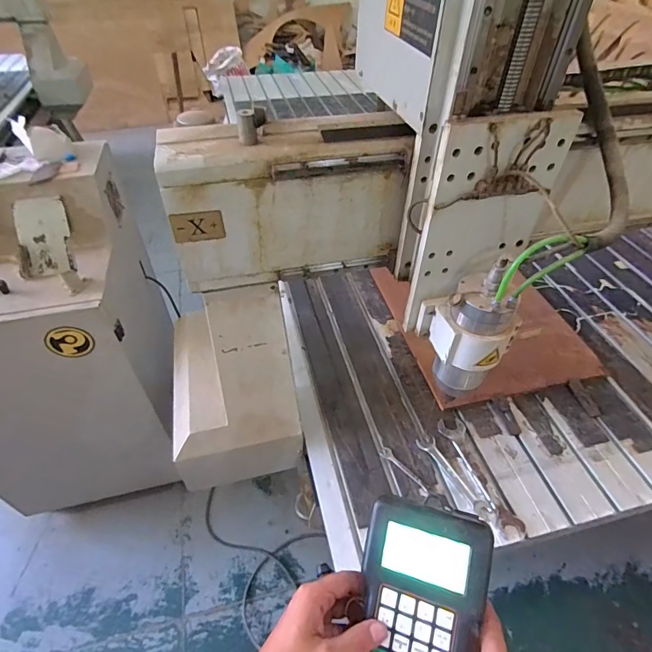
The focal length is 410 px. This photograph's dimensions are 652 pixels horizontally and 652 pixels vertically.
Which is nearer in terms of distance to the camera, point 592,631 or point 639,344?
point 639,344

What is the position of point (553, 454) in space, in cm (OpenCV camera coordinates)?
(48.2, 27.2, 86.6)

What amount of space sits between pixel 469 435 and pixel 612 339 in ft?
1.757

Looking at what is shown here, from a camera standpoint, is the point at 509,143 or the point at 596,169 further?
the point at 596,169

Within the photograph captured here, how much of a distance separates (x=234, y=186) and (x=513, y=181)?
0.417 m

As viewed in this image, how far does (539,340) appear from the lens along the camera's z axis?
1086 mm

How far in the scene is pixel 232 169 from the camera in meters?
0.617

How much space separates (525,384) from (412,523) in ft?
2.298

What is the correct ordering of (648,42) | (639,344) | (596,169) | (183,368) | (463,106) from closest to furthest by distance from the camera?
(463,106), (596,169), (183,368), (639,344), (648,42)

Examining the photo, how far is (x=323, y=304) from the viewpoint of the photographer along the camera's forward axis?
118.3 cm

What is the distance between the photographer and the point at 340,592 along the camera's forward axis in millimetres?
376

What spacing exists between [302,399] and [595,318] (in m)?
0.864

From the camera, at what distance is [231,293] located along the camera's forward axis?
2.578ft

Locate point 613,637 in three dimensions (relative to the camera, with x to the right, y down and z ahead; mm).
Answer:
(883, 954, 1255)

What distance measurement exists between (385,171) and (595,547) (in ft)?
4.840

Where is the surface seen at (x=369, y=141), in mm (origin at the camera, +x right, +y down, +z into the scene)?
(69, -292, 644)

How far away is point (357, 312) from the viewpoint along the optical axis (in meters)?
1.159

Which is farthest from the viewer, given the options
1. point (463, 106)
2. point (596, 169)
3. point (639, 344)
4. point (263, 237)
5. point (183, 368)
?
point (639, 344)

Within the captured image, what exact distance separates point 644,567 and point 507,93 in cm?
159.6

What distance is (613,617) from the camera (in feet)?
4.208

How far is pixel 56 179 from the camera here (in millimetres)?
982

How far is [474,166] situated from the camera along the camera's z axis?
22.45 inches

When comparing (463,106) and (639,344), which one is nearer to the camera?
(463,106)
